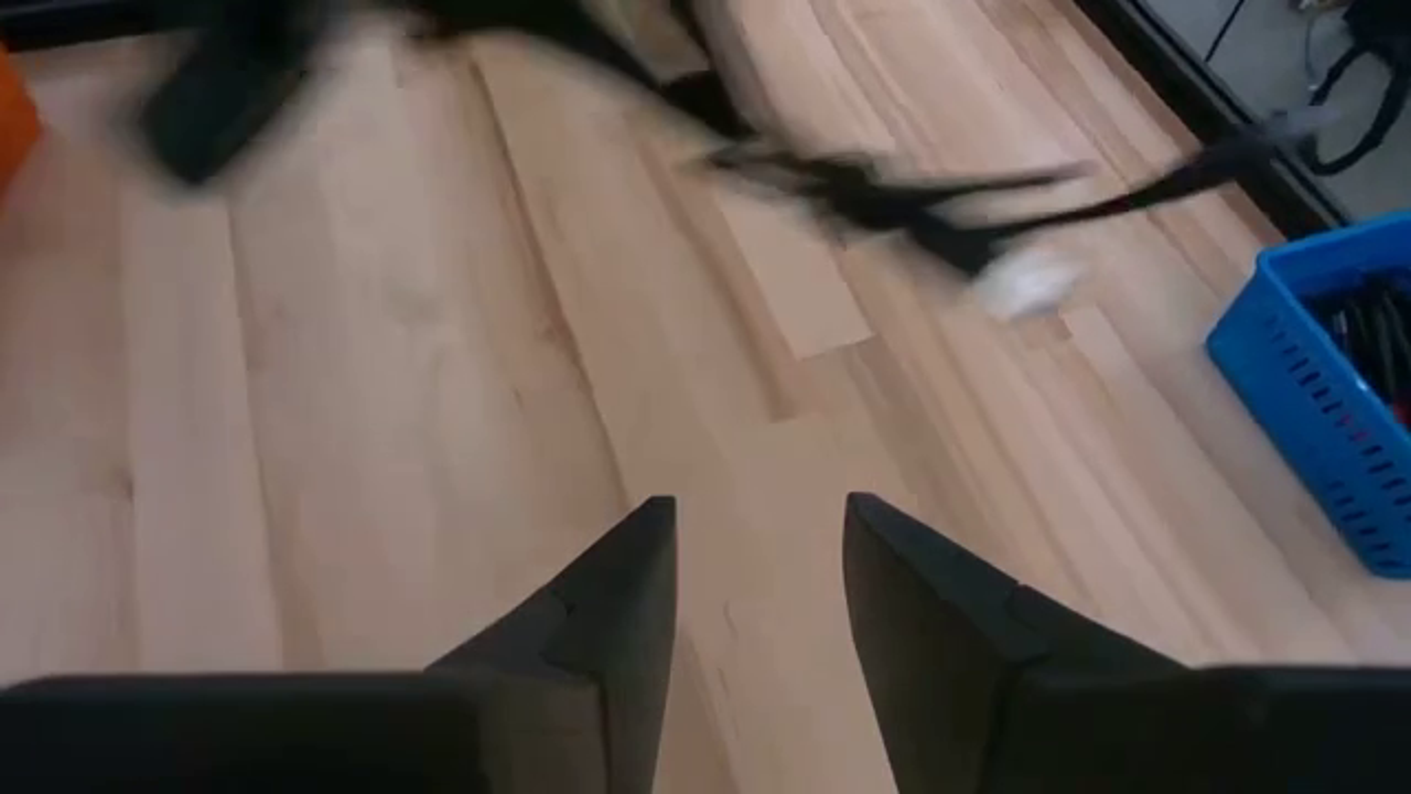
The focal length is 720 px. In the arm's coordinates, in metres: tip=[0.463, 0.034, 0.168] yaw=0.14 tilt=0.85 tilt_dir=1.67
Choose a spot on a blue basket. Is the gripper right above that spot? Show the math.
Blue basket: at (1334, 431)
Spot straight below the gripper: (704, 673)
Error right in the picture ~ 0.262 m
Error up in the picture ~ 0.094 m
Picture right, in the arm's axes = (cos(yaw), sin(yaw)) = (cos(0.14), sin(0.14)) = (0.990, 0.140)
Picture up, in the arm's axes = (-sin(yaw), cos(yaw)) = (-0.140, 0.990)
Move = error right * picture right + error up * picture up = 0.262 * (0.990, 0.140) + 0.094 * (-0.140, 0.990) = (0.246, 0.130) m
Goal = tip + move = (0.463, 0.034) + (0.246, 0.130) = (0.709, 0.164) m
Length of the move = sqrt(0.246**2 + 0.130**2) = 0.278 m
Lined up (within 0.02 m)? 0.278 >= 0.02, so no
